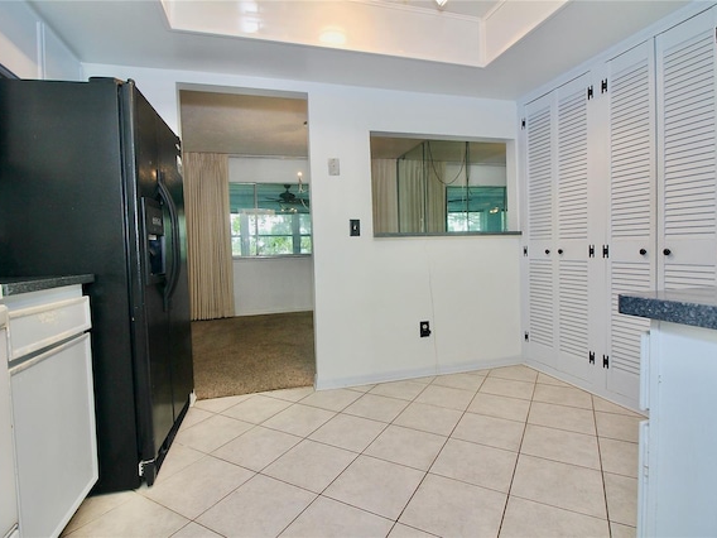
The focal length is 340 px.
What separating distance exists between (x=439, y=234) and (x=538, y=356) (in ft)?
4.23

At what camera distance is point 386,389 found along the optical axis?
2512mm

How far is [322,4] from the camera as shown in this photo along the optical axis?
2.02 m

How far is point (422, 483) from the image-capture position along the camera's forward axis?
1.47 metres

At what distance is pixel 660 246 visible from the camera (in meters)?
1.87

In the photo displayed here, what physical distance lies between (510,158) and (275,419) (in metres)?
2.76

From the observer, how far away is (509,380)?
2.57m

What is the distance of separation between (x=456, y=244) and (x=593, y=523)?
1.92 meters

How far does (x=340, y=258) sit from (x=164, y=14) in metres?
1.67

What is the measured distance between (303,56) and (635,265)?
2.37 metres

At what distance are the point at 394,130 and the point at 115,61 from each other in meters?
1.86

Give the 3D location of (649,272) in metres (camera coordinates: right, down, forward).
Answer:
(1.67, 0.02, 1.93)

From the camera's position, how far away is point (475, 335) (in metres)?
2.84

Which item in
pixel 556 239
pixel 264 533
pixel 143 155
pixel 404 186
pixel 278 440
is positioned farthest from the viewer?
pixel 404 186

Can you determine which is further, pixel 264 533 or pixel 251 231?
pixel 251 231

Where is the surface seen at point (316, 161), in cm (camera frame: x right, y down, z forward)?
(-30, -78, 246)

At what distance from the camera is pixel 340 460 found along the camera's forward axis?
1.66 m

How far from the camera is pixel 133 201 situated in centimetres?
144

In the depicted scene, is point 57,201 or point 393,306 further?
point 393,306

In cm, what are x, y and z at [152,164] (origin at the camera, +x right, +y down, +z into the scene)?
(-96, -49, 161)

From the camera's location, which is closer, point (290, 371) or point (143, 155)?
point (143, 155)

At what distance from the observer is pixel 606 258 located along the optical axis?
2.16 metres

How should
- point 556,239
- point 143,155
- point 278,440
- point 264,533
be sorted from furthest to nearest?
point 556,239
point 278,440
point 143,155
point 264,533
